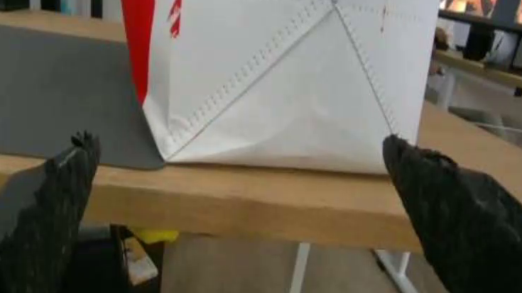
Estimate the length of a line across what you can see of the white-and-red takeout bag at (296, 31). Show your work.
Physical size ~ 22.4 cm
Endpoints: (126, 31), (433, 31)
Size in the image = 433 - 126 = 307 px
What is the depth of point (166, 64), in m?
0.234
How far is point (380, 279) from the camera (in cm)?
156.5
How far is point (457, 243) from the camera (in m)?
0.093
